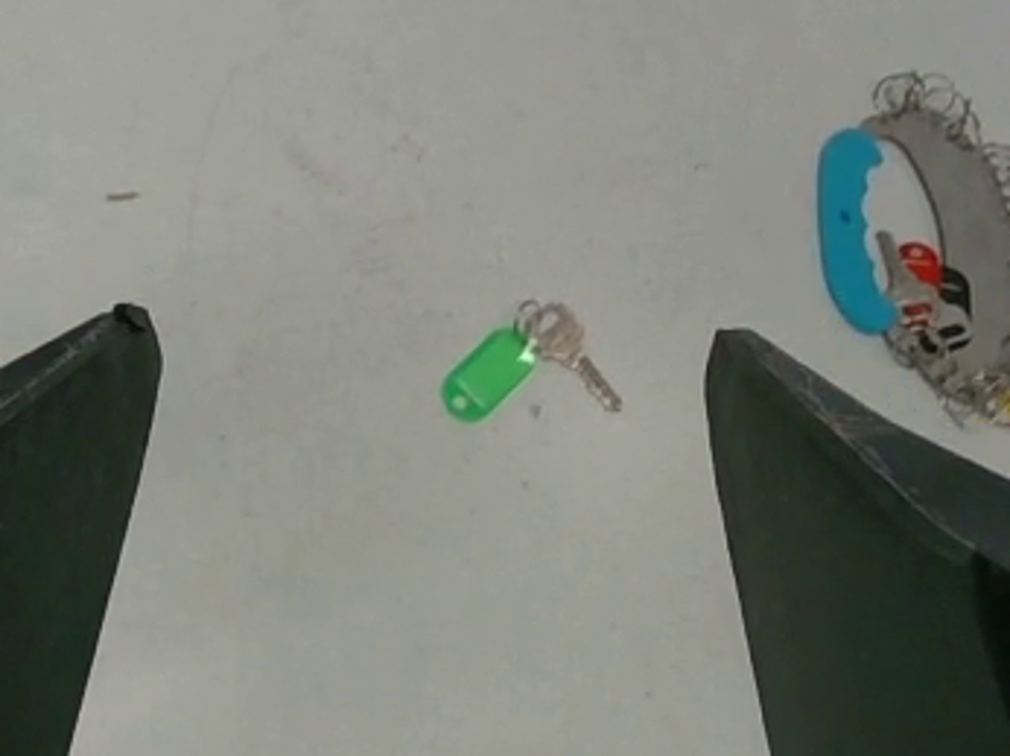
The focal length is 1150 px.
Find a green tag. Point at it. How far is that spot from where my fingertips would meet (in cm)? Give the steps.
Where the fingertips would meet: pixel (425, 347), depth ~ 14.9 cm
Green tag: pixel (480, 383), depth ~ 46.3 cm
Forward = object depth - fingertip depth = 46.3 - 14.9 = 31.4 cm
Right of the fingertips ~ 1.1 cm
Down from the fingertips ~ 5.1 cm
Distance = sqrt(forward**2 + right**2 + down**2) = sqrt(31.4**2 + 1.1**2 + 5.1**2) = 31.8 cm
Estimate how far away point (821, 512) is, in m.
0.10
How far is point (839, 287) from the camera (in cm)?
55.1
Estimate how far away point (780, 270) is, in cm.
54.7
